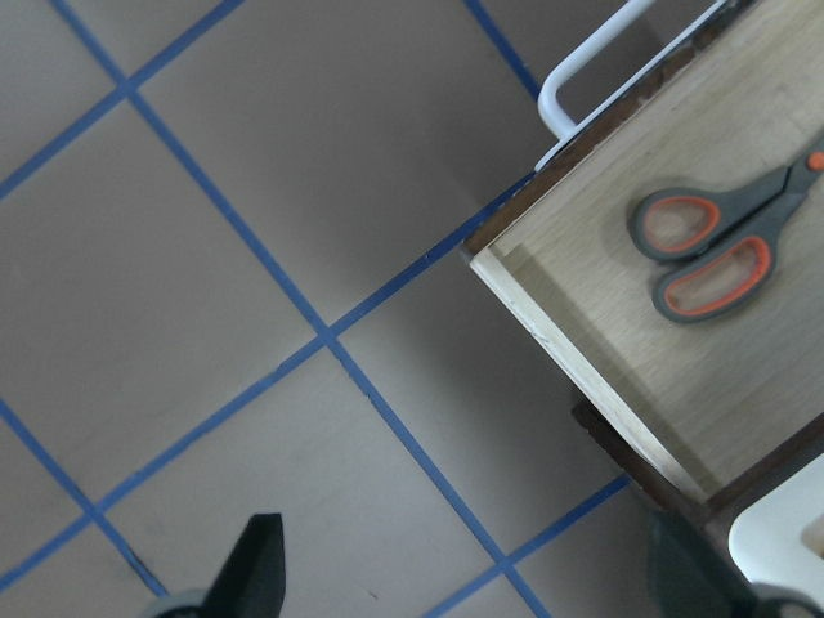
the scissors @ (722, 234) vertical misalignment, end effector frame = up by 81 millimeters
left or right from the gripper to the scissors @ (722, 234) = right
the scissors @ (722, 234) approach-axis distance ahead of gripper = 182 millimeters
